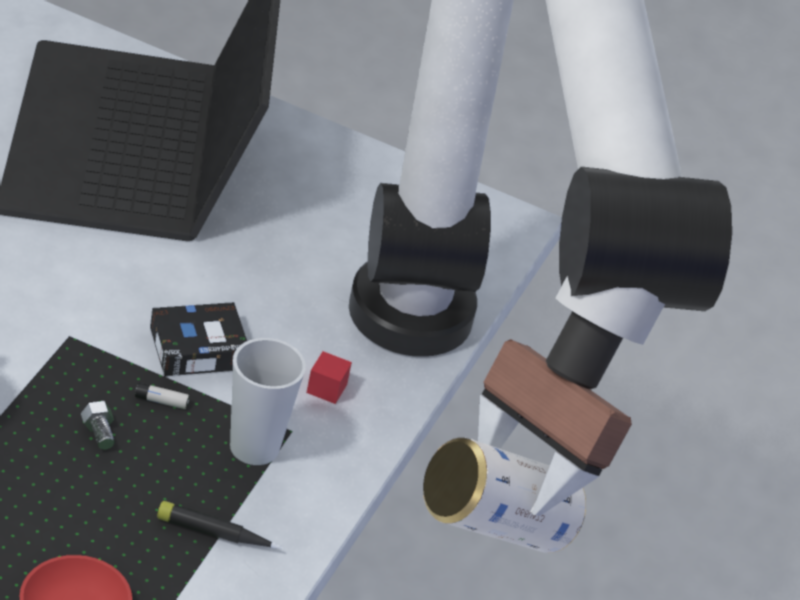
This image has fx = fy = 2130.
> Which is the more distant of the marker at (211, 525) and the laptop at (137, 132)?
the laptop
> What's the distance from my viewpoint to the box at (196, 337)?
209 cm
> Say which is nearer to the lens: the cup at (263, 397) or the point at (410, 46).
the cup at (263, 397)
> distance camera the point at (581, 40)
166 cm
> What depth would a depth sensor at the camera report for the point at (476, 215)?
211 cm
> I'd like to know the distance between the cup at (263, 397) and the point at (611, 20).
51 cm
> Estimate depth: the point at (301, 314).
218 cm
> How much further from the lens than the point at (611, 20) is the point at (88, 114)?
69 cm
